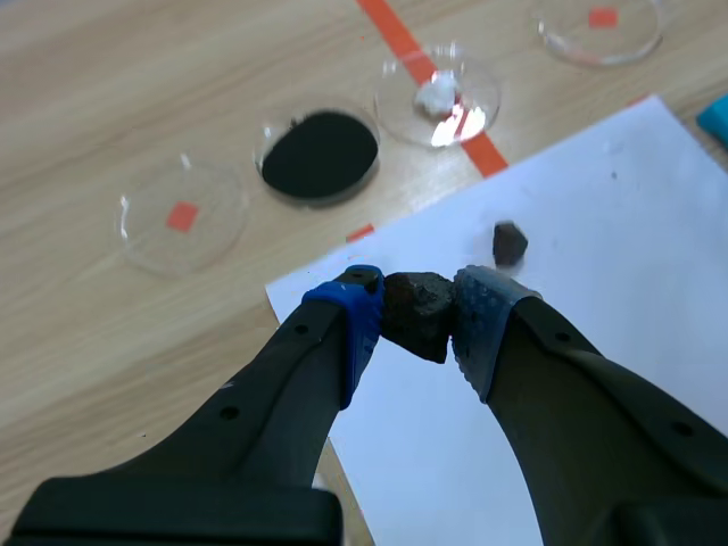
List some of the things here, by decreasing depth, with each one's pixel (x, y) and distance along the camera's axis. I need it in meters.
clear petri dish: [586, 32], 0.333 m
clear petri dish: [477, 106], 0.317 m
clear petri dish: [321, 150], 0.312 m
black powder: [323, 155], 0.311 m
clear petri dish: [178, 217], 0.307 m
white paper sheet: [625, 220], 0.277 m
blue object: [364, 309], 0.131 m

